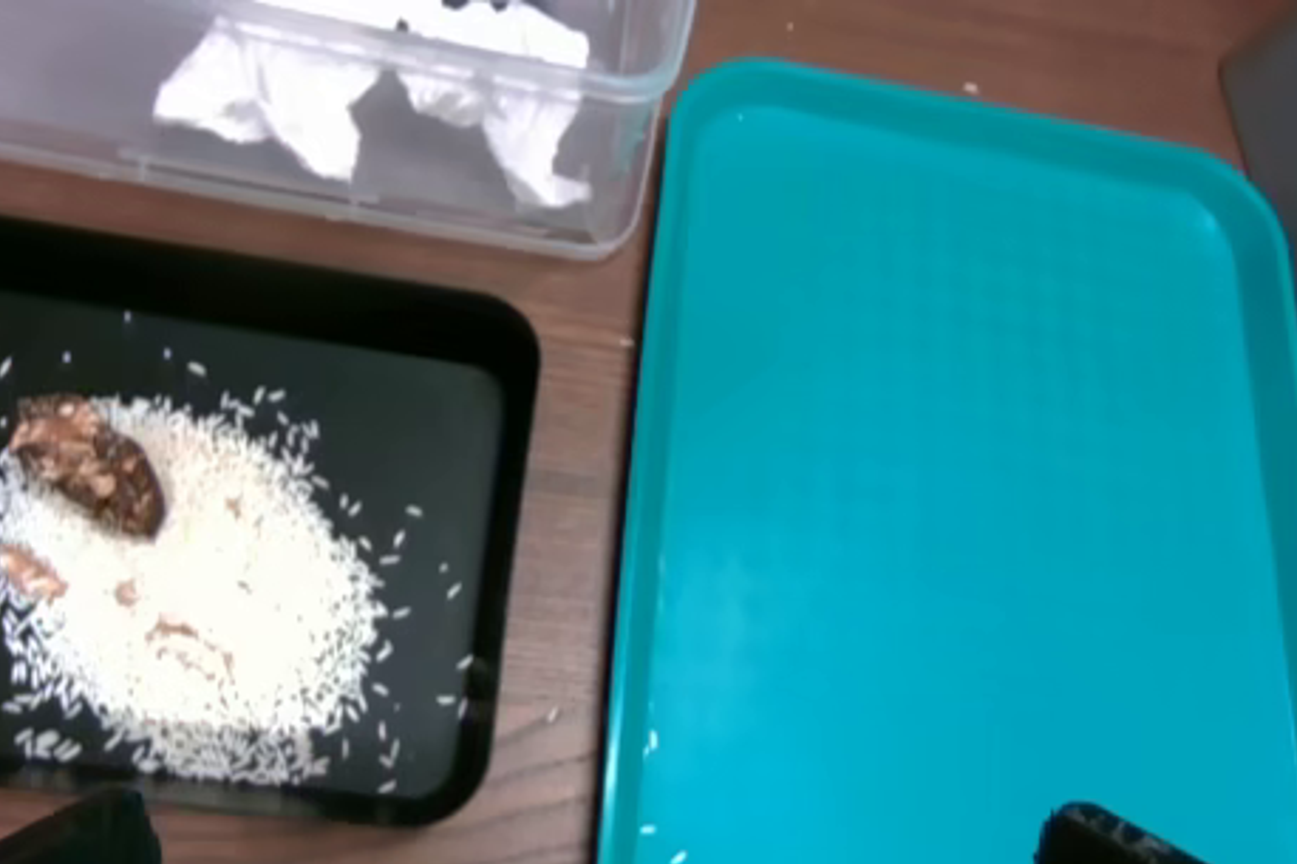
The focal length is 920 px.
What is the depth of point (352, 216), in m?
0.370
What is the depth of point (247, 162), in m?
0.367
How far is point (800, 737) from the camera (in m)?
0.343
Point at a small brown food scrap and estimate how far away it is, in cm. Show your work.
Position in the image: (77, 454)
Endpoints: (67, 498), (113, 431)
Size in pixels = sqrt((113 - 67)^2 + (498 - 431)^2) = 81 px
True size: about 2.7 cm
Distance from the camera = focal length * true size / size in pixels = 920 * 2.7 / 81 = 30.7 cm
